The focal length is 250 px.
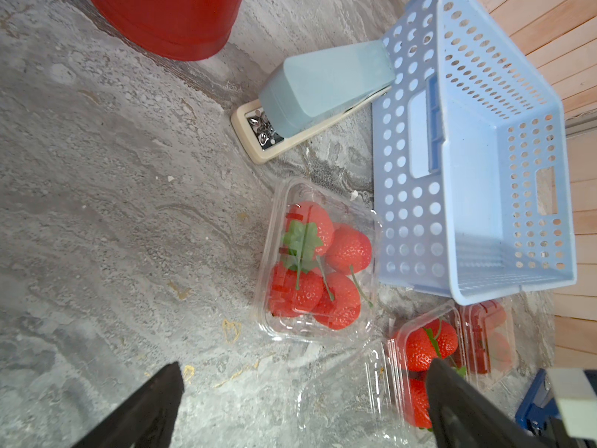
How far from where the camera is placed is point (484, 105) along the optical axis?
0.371 meters

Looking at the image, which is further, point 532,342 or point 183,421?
point 532,342

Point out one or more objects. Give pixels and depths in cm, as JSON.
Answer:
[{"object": "closed container", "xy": [319, 268], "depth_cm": 16.9}]

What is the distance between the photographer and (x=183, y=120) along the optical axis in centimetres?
16.8

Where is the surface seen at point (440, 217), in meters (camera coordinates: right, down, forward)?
(0.105, -0.005, 0.184)

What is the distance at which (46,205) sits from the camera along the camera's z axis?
0.131 meters

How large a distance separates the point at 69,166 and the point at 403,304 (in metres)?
0.292

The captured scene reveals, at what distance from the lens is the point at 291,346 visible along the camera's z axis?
0.195 metres

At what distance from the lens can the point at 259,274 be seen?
7.30 inches

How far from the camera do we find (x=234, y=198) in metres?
0.182

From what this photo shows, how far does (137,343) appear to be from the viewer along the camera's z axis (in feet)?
0.473

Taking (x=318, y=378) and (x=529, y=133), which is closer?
(x=318, y=378)

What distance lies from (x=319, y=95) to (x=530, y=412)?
1.846ft

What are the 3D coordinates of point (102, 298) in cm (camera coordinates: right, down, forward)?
(-10.7, 3.8, 13.9)

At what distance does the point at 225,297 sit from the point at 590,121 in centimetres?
91.3

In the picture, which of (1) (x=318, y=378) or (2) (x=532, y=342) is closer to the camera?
(1) (x=318, y=378)

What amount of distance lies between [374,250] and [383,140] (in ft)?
0.331

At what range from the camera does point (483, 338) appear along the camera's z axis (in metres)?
0.279
